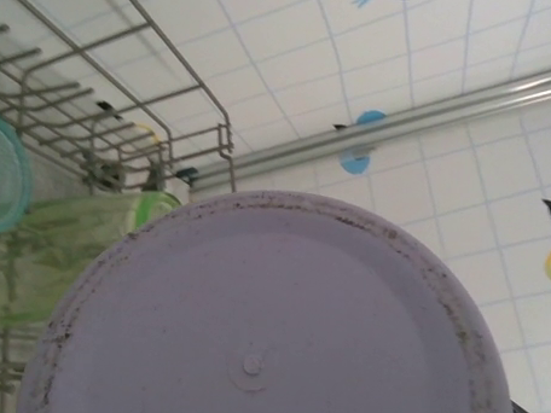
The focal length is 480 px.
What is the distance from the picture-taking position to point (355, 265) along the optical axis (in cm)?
7.8

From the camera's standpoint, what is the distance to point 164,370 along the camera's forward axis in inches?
2.83

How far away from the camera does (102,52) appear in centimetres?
52.5

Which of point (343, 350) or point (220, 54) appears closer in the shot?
point (343, 350)

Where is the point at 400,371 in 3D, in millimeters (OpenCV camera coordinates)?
(19, 25, 70)

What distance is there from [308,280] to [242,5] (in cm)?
47.1

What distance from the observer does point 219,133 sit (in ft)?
2.347

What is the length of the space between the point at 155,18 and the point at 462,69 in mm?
418

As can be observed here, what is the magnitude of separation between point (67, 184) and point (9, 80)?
0.357ft

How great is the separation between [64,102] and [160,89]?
0.126 metres

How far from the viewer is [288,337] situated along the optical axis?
7.4 centimetres

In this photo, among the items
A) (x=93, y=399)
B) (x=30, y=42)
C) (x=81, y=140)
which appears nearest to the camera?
(x=93, y=399)

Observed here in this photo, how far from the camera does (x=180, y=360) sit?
73 millimetres

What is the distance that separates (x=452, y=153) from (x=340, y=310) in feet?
2.354

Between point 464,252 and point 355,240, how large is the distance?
2.207 ft

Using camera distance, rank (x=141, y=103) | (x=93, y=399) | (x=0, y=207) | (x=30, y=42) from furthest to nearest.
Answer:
(x=141, y=103) > (x=30, y=42) > (x=0, y=207) > (x=93, y=399)

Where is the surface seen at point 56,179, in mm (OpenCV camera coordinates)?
(-217, -27, 465)

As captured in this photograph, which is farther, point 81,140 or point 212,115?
point 212,115

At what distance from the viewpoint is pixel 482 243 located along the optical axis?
691 millimetres

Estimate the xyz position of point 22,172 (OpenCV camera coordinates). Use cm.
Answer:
(-12.5, -1.7, 23.1)

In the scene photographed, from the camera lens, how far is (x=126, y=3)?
46.6cm

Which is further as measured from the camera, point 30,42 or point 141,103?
point 141,103

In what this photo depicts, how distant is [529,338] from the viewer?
0.639 meters
